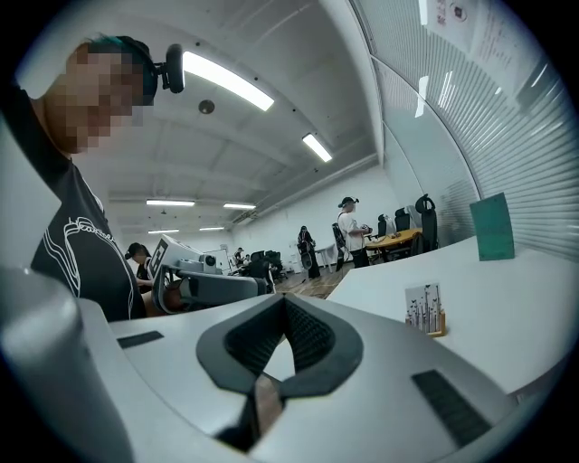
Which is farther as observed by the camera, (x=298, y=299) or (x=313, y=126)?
(x=313, y=126)

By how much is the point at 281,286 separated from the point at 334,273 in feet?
5.512

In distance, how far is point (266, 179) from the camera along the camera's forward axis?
492.5cm

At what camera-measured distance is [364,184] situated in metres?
3.933

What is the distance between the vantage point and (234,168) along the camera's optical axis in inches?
153.79

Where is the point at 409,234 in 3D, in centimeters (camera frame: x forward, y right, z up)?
(162.1, 180.7, -8.7)

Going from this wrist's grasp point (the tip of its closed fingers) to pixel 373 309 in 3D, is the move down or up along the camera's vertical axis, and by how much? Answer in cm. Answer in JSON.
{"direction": "down", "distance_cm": 27.5}

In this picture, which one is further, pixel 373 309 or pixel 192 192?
pixel 192 192

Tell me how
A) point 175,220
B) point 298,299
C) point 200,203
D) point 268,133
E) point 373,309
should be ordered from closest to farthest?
point 298,299 → point 373,309 → point 268,133 → point 200,203 → point 175,220

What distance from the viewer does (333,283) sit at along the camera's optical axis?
306.5 centimetres

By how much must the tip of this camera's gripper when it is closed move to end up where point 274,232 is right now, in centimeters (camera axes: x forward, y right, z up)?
(602.9, -55.9, -13.2)

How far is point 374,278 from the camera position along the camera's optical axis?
75.1 cm

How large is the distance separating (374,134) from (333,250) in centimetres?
362.5

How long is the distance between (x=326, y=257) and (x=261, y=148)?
153.68 inches

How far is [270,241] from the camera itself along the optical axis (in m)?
6.261

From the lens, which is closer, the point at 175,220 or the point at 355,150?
the point at 355,150

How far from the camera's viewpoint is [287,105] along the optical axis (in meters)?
2.287

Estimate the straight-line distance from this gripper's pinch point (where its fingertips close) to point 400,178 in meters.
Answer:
3.241

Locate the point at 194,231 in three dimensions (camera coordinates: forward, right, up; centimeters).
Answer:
(625.5, -479.0, -11.8)

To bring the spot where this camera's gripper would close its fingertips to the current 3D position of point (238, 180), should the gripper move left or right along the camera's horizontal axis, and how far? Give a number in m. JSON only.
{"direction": "left", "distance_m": 1.663}

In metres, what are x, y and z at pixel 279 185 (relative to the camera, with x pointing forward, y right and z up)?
(5.309, -0.319, 1.718)

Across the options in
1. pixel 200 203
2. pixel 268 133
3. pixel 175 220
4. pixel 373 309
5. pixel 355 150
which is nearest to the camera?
pixel 373 309

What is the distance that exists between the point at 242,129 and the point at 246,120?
254 mm

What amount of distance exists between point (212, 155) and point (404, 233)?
14.950 ft

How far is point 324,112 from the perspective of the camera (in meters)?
2.544

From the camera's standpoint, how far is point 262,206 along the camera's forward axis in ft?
19.938

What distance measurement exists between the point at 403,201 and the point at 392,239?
1.636 meters
